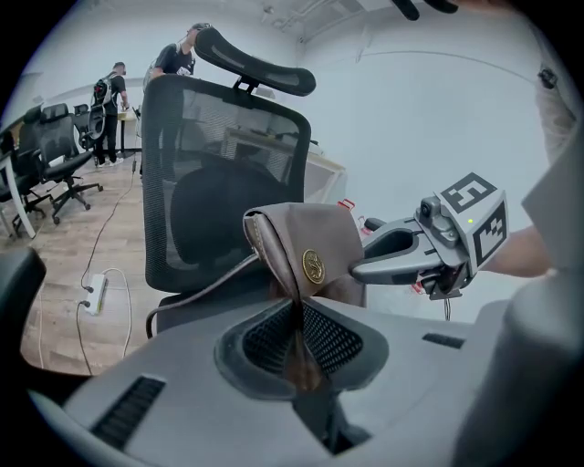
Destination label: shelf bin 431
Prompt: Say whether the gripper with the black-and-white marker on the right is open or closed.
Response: open

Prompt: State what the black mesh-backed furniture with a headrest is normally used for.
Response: sitting on

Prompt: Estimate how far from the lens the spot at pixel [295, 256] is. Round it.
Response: Approximately 11 centimetres.

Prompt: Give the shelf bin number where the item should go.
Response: bin 431

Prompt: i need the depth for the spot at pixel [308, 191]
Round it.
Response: Approximately 158 centimetres.

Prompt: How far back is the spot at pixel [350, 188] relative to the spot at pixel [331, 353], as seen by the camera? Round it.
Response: Approximately 106 centimetres.

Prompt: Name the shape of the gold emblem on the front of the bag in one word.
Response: round

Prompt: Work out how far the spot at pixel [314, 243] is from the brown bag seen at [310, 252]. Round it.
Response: Approximately 1 centimetre.

